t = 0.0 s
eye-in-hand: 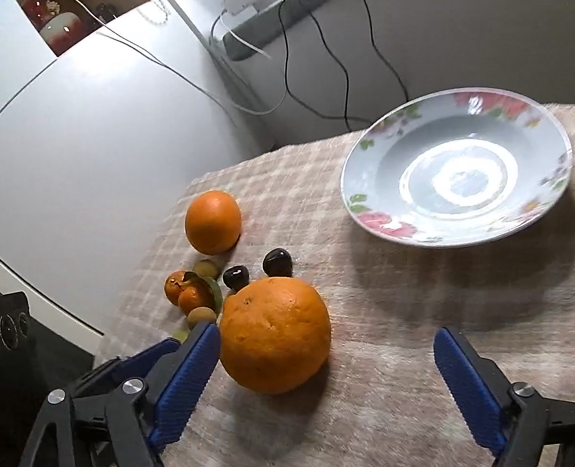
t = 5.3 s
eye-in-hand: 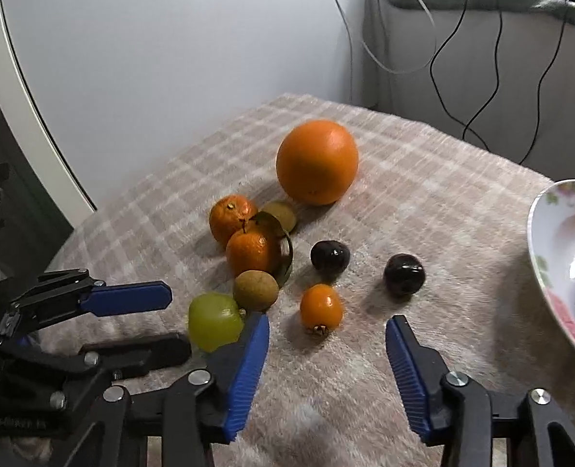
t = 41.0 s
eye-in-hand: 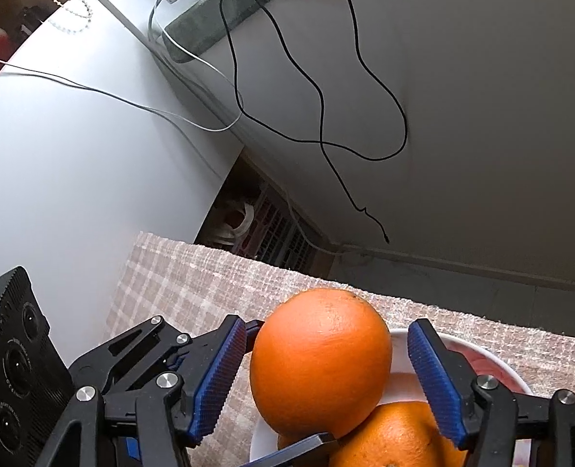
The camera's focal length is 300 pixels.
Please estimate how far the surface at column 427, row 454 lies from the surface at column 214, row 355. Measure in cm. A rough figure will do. I'd say 9 centimeters.
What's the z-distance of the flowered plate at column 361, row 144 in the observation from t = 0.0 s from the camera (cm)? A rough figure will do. It's about 25 centimeters away.
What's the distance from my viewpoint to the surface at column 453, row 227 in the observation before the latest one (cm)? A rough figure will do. About 19 centimeters from the camera.
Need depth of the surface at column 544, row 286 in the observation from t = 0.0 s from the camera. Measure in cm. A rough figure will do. It's 12 centimeters away.
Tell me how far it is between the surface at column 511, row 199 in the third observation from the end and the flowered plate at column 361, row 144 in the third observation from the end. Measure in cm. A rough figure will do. The distance is about 14 centimeters.
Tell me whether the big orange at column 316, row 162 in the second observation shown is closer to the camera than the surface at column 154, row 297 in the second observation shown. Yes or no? No.
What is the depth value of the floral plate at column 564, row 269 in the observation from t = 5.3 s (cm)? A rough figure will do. 13 centimeters.
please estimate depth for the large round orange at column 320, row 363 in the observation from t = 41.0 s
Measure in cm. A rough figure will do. The camera is 10 centimeters from the large round orange at column 320, row 363 in the observation from t = 41.0 s.
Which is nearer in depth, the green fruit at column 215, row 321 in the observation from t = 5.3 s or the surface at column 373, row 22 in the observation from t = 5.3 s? The green fruit at column 215, row 321 in the observation from t = 5.3 s sits closer.
